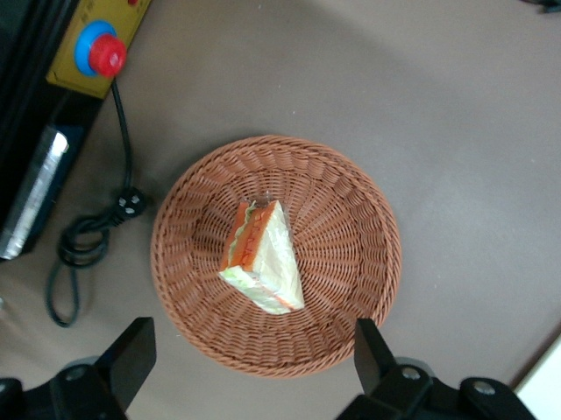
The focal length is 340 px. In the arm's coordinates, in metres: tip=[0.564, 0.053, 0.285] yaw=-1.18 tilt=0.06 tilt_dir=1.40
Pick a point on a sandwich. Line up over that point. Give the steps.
Sandwich: at (264, 257)
Spot straight below the gripper: (280, 236)
Gap right in the image ≈ -0.014 m
Gap up in the image ≈ -0.013 m
Image right, in the arm's axes = (cos(yaw), sin(yaw)) = (cos(-1.18), sin(-1.18)) = (0.381, -0.925)
Image up, in the arm's axes = (-sin(yaw), cos(yaw)) = (0.925, 0.381)
Move = gap right * image right + gap up * image up = -0.014 * (0.381, -0.925) + (-0.013) * (0.925, 0.381) = (-0.017, 0.008) m
New position = tip + move = (0.564, 0.053) + (-0.017, 0.008) = (0.547, 0.061) m
Distance to move = sqrt((-0.017)^2 + 0.008^2) = 0.019 m
Lined up before the move (within 0.02 m)? 0.019 < 0.02, so yes
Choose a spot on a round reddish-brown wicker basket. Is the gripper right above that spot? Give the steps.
Round reddish-brown wicker basket: at (351, 193)
Spot straight below the gripper: (280, 236)
Gap right in the image ≈ 0.080 m
Gap up in the image ≈ 0.045 m
Image right, in the arm's axes = (cos(yaw), sin(yaw)) = (cos(-1.18), sin(-1.18)) = (0.381, -0.925)
Image up, in the arm's axes = (-sin(yaw), cos(yaw)) = (0.925, 0.381)
Move = gap right * image right + gap up * image up = 0.080 * (0.381, -0.925) + 0.045 * (0.925, 0.381) = (0.072, -0.057) m
New position = tip + move = (0.564, 0.053) + (0.072, -0.057) = (0.636, -0.004) m
Distance to move = sqrt(0.072^2 + (-0.057)^2) = 0.092 m
Lined up (within 0.02 m)? 0.092 >= 0.02, so no
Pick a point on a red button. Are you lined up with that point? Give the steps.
Red button: at (103, 54)
Spot straight below the gripper: (280, 236)
Gap right in the image ≈ -0.178 m
Gap up in the image ≈ 0.191 m
Image right, in the arm's axes = (cos(yaw), sin(yaw)) = (cos(-1.18), sin(-1.18)) = (0.381, -0.925)
Image up, in the arm's axes = (-sin(yaw), cos(yaw)) = (0.925, 0.381)
Move = gap right * image right + gap up * image up = -0.178 * (0.381, -0.925) + 0.191 * (0.925, 0.381) = (0.109, 0.237) m
New position = tip + move = (0.564, 0.053) + (0.109, 0.237) = (0.673, 0.290) m
Distance to move = sqrt(0.109^2 + 0.237^2) = 0.261 m
Lined up (within 0.02 m)? 0.261 >= 0.02, so no
